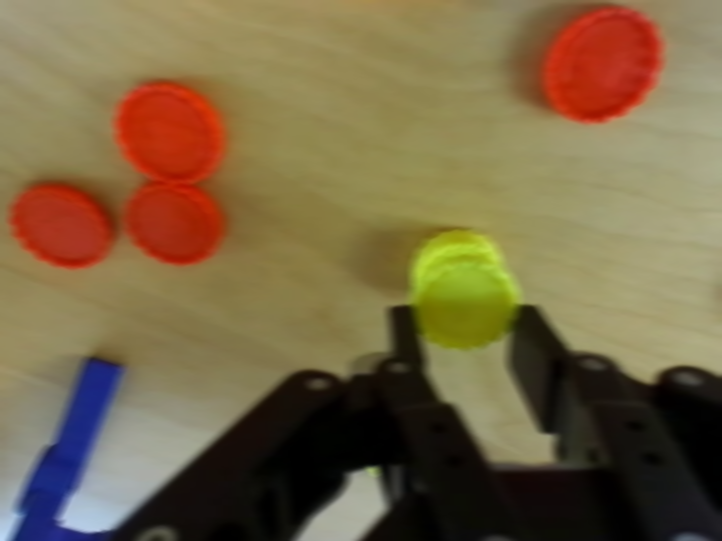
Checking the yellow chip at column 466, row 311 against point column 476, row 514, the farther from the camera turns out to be the yellow chip at column 466, row 311.
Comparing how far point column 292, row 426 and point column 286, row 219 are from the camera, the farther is point column 286, row 219.
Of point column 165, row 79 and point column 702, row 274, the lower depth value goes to point column 165, row 79.
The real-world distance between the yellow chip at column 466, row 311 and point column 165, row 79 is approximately 0.113 m.
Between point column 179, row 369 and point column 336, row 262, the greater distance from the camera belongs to point column 179, row 369.
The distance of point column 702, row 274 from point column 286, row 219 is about 0.154 m.
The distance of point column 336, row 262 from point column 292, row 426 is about 0.106 m.
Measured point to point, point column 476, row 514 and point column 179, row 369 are 0.191 m apart.
